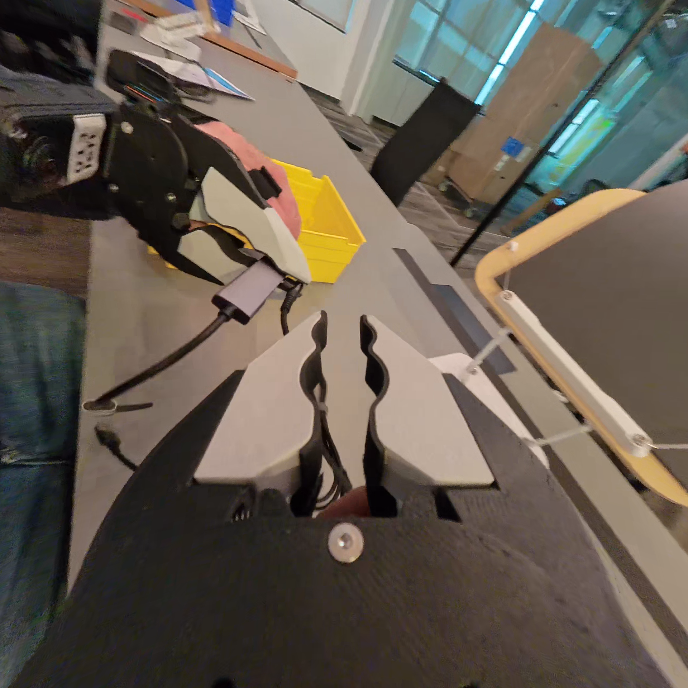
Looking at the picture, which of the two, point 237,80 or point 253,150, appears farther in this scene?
point 237,80

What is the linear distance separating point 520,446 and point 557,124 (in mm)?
4597

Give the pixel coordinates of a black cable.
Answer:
(286,309)

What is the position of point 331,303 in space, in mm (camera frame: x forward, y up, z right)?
(499, 70, -21)

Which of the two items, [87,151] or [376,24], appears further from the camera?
[376,24]

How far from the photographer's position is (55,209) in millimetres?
246

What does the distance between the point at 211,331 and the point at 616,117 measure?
239.26 inches

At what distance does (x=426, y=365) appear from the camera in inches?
3.85

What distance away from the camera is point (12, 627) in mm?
208

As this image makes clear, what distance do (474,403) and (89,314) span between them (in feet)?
1.313

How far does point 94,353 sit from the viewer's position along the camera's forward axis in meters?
0.297

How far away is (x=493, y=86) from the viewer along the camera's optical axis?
196.65 inches

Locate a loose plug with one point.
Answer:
(108, 441)

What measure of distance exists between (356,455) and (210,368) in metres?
0.201

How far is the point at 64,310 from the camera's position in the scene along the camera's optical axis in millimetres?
342

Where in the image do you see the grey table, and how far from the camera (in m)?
(297, 133), 0.994 m

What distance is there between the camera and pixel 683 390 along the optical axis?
0.286 m

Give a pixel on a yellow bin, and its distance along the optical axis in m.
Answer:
[324, 223], 0.567 m

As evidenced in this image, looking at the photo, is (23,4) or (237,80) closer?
(237,80)

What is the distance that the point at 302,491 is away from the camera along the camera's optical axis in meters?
0.290

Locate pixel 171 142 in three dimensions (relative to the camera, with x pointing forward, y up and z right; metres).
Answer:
(0.176, 0.123, -0.105)
